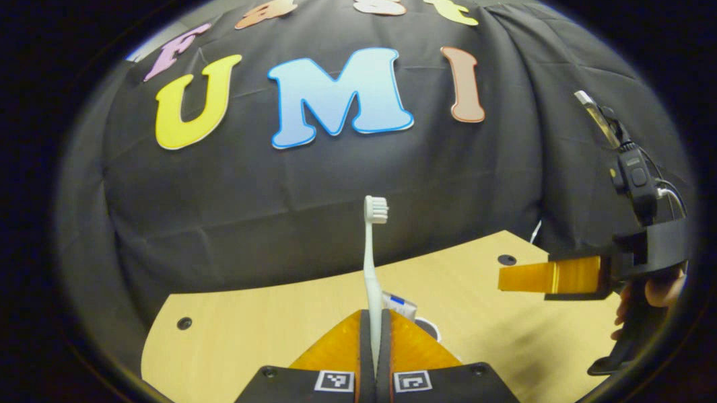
| the point at (328, 73) distance from lens | 0.625 metres |
| the point at (323, 166) distance from lens | 0.672 metres |
| the point at (431, 179) distance from lens | 0.708 metres |
| the point at (215, 228) distance from lens | 0.644 metres |
| the point at (357, 364) distance from lens | 0.059 metres |
| the point at (450, 70) distance from lens | 0.639 metres |
